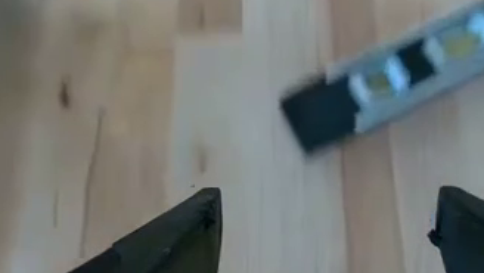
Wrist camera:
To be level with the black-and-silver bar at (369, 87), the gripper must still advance 17.5 centimetres.
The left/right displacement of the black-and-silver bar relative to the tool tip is 3.4 centimetres right.
